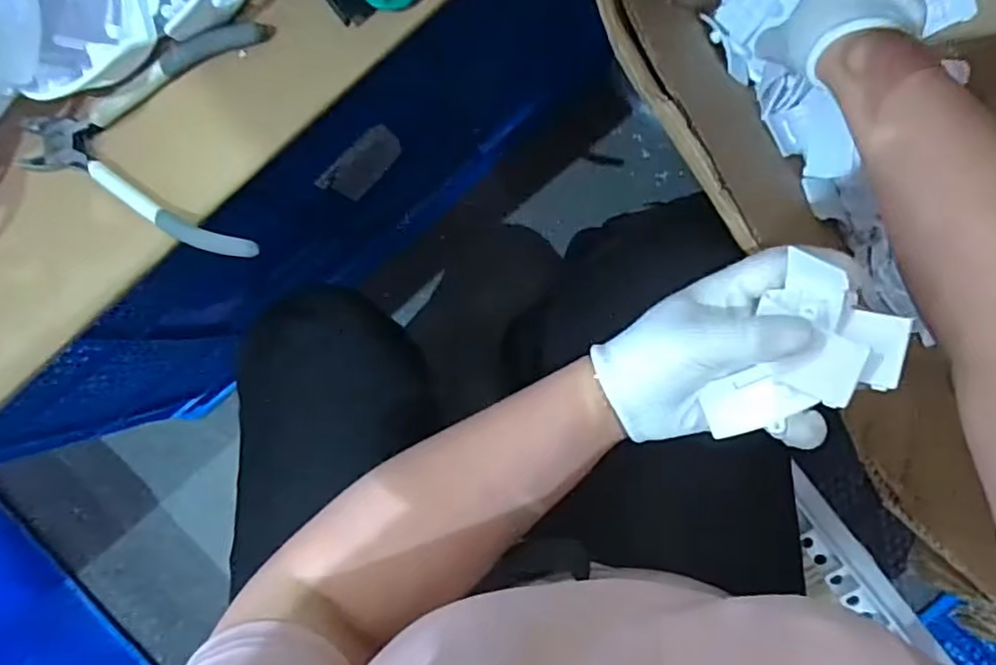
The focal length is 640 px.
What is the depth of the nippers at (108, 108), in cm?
34.8
